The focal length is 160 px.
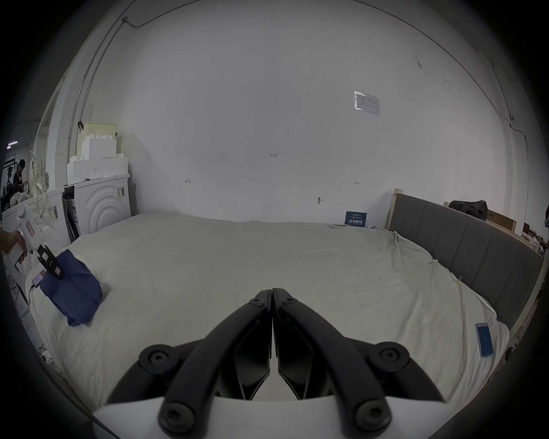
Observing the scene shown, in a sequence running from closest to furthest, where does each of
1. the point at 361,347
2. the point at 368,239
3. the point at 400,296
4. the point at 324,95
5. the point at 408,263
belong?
1. the point at 361,347
2. the point at 400,296
3. the point at 408,263
4. the point at 368,239
5. the point at 324,95

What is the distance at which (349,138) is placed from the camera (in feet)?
3.22

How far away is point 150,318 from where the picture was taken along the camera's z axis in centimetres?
28.4

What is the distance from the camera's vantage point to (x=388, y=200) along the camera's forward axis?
1089 mm

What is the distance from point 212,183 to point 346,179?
3.168ft

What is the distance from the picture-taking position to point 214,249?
26.48 inches

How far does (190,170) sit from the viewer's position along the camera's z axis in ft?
3.58

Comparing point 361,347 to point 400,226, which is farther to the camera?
point 400,226

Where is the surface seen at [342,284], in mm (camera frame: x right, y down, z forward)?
(229, 219, 492)

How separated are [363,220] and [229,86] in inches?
56.48

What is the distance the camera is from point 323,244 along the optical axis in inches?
30.76

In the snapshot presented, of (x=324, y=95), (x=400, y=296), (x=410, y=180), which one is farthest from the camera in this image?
(x=410, y=180)

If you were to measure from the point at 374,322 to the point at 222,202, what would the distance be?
1124 millimetres

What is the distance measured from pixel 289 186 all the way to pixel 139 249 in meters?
0.96

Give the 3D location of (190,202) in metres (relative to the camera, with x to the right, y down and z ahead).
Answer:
(-0.658, -0.135, 1.161)

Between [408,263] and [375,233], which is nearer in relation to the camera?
[408,263]

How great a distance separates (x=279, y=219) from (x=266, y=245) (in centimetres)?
43.1

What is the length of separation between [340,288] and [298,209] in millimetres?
731

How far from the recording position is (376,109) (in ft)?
2.92

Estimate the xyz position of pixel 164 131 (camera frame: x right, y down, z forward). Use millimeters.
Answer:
(-896, -721, 1000)

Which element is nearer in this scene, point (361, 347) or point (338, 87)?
point (361, 347)

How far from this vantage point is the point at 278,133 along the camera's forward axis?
1001 millimetres

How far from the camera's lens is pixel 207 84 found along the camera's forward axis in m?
0.89
